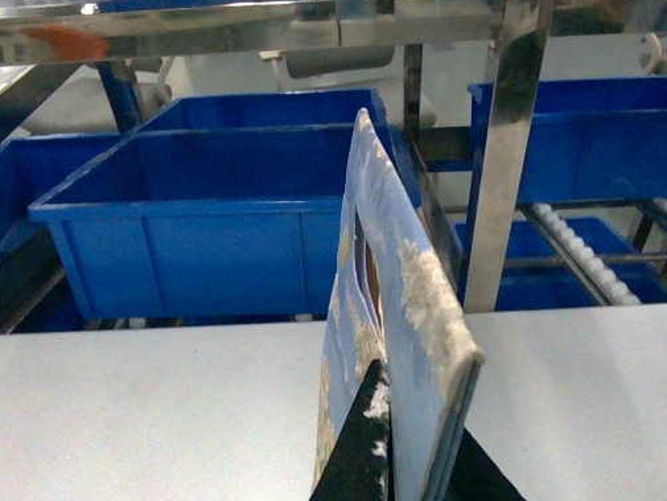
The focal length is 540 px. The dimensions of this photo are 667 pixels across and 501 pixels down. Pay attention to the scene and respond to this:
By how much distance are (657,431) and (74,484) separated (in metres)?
0.550

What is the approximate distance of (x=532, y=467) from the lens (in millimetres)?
476

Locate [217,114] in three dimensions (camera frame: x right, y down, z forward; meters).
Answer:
(-0.271, -0.318, 1.255)

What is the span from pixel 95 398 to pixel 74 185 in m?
0.316

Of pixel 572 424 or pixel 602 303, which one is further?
pixel 602 303

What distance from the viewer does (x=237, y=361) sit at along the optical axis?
0.594 metres

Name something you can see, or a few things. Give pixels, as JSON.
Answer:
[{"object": "conveyor", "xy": [303, 23]}]

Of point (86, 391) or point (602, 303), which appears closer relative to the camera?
point (86, 391)

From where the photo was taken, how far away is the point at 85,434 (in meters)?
0.532

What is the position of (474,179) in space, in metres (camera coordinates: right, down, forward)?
(0.143, -0.072, 0.539)

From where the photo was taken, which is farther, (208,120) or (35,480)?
(208,120)

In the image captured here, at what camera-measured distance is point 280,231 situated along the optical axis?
0.641 m

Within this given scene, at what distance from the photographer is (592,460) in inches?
18.80

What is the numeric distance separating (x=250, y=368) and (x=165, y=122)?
0.725 metres

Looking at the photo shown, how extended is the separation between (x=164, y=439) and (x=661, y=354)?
52.8 cm

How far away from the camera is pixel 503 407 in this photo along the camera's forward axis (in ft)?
1.732

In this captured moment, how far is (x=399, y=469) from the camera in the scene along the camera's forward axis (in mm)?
76

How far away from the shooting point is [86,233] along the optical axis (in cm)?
66.6
